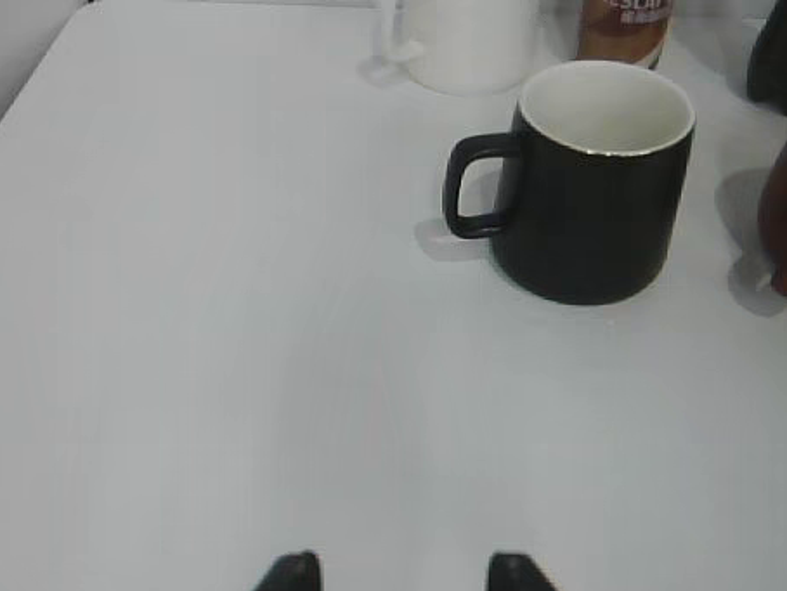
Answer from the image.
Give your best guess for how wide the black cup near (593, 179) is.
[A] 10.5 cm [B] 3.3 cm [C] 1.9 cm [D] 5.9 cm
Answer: A
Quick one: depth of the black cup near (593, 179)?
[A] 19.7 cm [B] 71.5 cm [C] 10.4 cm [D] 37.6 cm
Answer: D
